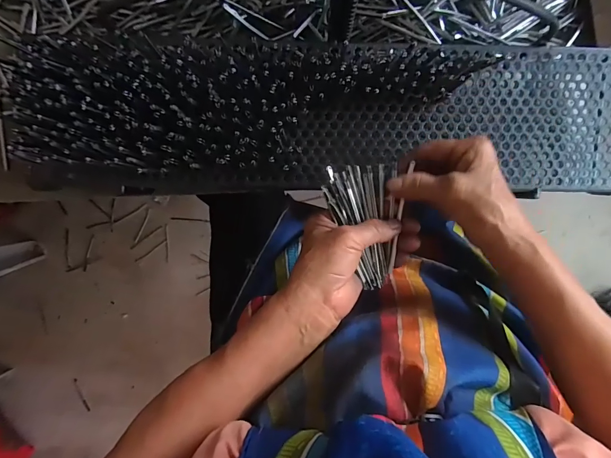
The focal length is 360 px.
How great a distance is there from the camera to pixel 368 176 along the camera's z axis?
335mm

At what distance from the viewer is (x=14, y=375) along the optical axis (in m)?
1.00

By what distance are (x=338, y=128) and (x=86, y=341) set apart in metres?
0.99

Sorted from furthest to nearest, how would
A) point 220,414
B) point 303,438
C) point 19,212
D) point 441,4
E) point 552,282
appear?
point 19,212
point 441,4
point 220,414
point 552,282
point 303,438

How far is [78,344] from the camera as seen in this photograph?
1.02 metres

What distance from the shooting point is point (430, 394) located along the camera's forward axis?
26.5cm

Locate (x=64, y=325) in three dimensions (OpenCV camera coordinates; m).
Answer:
(-0.628, 0.253, 1.008)

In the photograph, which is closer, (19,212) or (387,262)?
(387,262)

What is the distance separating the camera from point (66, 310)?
1003mm

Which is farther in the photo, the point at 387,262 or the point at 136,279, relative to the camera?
the point at 136,279

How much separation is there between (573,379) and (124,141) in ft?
1.43

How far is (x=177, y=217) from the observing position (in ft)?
3.32

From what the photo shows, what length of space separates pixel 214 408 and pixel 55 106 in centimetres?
28.8

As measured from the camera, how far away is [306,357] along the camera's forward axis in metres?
0.31

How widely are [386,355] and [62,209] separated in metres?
0.97

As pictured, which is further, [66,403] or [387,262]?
[66,403]

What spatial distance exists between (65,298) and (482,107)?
1.07 m

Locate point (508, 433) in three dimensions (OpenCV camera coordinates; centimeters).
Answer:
(12.6, 12.7, 21.5)

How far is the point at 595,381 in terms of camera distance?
0.27 metres

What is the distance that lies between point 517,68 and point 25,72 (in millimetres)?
457

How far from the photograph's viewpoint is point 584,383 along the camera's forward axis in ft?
0.91

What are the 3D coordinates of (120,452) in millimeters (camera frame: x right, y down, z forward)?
(-145, 178, 301)

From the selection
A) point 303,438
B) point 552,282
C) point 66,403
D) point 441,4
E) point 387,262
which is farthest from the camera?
point 66,403
